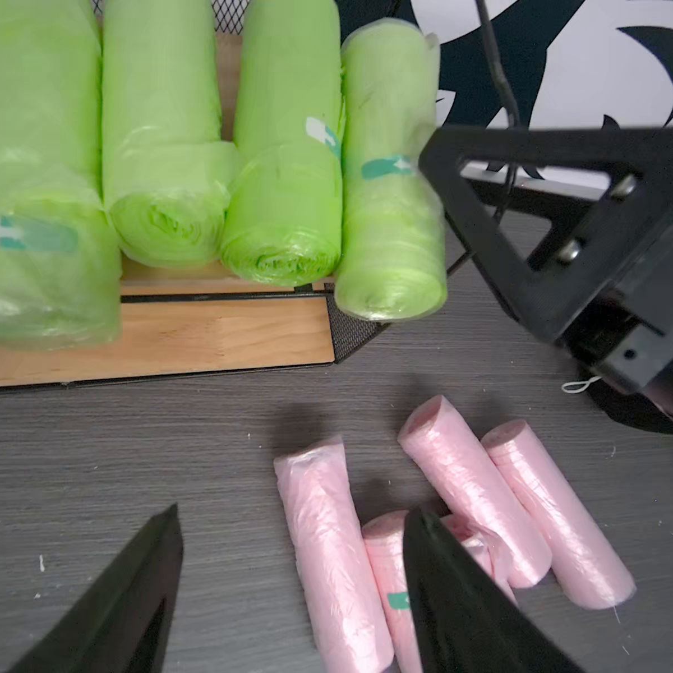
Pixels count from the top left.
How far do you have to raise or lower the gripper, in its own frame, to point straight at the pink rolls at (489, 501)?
6.4 inches down.
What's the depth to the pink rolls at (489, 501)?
11.7 inches.
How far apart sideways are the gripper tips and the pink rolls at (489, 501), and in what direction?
6.3 inches right.
